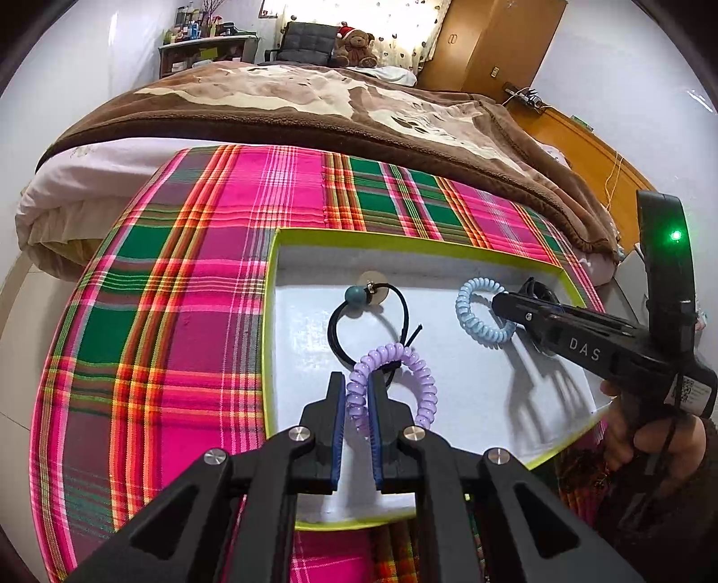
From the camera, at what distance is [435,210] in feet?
0.902

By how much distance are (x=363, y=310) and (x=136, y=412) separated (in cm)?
14.5

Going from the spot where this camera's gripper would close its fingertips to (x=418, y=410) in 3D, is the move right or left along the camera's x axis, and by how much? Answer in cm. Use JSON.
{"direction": "right", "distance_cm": 3.4}

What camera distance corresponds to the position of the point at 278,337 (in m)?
0.147

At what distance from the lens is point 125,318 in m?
0.123

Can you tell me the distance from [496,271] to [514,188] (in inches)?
15.78

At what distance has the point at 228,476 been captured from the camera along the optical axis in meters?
0.057

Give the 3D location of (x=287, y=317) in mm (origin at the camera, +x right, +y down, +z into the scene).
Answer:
(-39, 5, 156)

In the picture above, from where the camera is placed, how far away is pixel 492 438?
0.459ft

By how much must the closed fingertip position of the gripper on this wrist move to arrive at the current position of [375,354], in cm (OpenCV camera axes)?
(1.1, -1.1, 1.1)

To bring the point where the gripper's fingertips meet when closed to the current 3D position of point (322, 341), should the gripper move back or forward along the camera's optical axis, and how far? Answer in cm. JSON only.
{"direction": "forward", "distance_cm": 2.2}

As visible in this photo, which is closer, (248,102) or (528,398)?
(528,398)

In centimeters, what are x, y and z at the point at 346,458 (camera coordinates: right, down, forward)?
(-0.4, 7.1, 11.8)

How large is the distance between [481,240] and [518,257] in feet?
0.208

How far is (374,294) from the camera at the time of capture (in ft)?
0.561

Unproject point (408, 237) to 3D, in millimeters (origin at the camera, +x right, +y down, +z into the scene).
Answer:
(35, -47, 176)

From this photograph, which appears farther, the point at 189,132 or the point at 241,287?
the point at 189,132

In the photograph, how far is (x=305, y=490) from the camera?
0.062 meters

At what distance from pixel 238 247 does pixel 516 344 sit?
220 millimetres

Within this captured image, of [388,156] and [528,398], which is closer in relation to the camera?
[528,398]

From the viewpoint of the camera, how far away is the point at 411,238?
17.7 cm

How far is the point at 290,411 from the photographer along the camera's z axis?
125 millimetres

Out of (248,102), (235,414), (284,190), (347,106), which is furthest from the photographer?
(347,106)

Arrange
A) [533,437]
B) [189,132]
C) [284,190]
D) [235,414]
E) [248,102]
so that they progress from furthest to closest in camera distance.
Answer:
[248,102], [189,132], [284,190], [533,437], [235,414]

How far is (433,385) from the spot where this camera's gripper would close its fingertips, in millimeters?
45

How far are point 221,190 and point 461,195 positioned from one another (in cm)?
28.1

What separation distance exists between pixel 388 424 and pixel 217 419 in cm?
8.5
